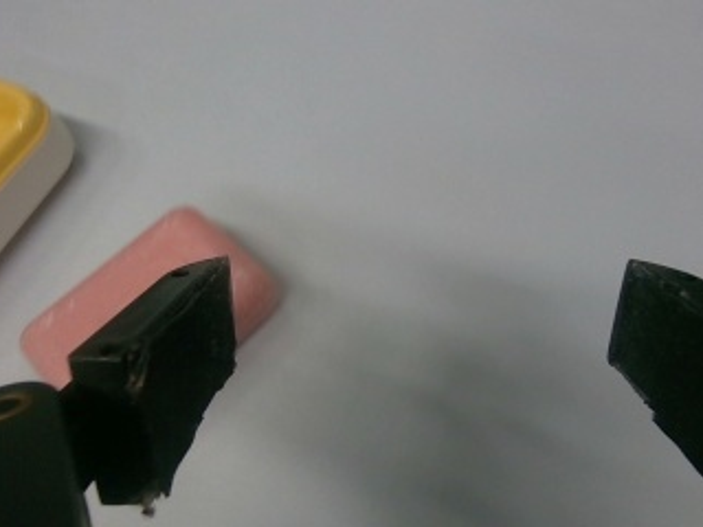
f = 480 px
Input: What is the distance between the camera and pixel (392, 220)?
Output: 8.2 inches
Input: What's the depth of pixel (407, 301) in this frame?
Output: 7.5 inches
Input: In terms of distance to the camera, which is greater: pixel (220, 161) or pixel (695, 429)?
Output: pixel (220, 161)
